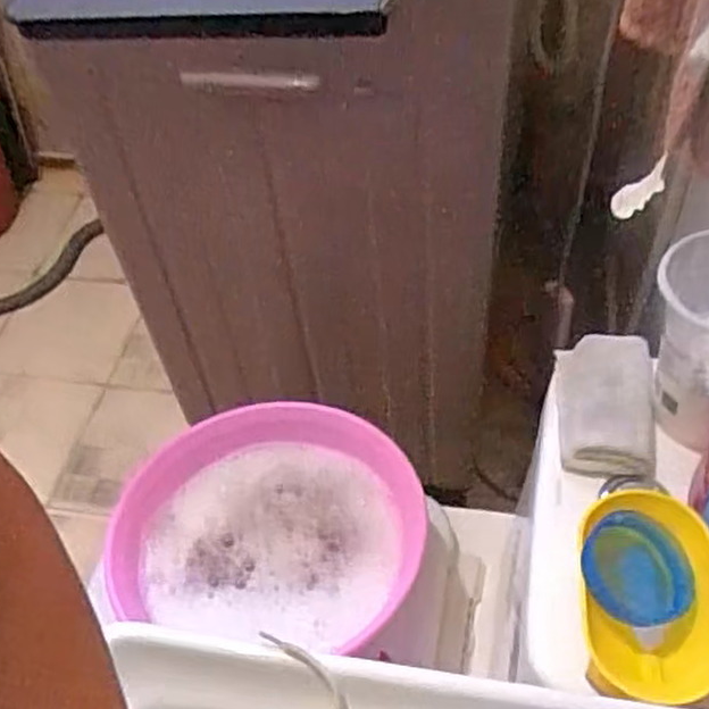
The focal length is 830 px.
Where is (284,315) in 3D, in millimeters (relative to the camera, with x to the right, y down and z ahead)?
(-108, -60, 1291)

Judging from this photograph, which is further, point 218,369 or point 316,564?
point 218,369

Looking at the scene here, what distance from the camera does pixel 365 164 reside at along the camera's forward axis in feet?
3.364

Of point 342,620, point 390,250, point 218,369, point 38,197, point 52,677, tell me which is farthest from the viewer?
point 38,197

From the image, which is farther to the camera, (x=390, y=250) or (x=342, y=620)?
(x=390, y=250)

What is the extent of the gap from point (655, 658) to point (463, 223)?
28.37 inches

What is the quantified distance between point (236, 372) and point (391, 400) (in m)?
0.267

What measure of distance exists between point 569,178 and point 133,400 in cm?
123.5

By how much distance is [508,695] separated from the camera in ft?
1.677

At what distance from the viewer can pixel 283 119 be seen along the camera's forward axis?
944 millimetres

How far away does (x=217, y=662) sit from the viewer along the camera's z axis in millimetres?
545

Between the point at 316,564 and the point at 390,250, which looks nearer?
the point at 316,564

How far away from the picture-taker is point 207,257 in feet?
3.901

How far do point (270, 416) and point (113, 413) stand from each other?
1.222 metres

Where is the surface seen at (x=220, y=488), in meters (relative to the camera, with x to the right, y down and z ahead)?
(-0.155, 0.155, 0.962)

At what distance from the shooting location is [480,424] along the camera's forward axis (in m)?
1.467

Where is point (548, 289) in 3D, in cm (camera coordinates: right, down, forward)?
(30.4, -10.2, 130.4)

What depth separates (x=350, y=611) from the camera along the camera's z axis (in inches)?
32.93

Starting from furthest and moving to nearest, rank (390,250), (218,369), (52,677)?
(218,369), (390,250), (52,677)

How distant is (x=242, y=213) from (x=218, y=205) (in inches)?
1.31

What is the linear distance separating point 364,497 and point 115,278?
1300mm

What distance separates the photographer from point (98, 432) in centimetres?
210.9

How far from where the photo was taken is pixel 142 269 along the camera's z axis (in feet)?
4.061
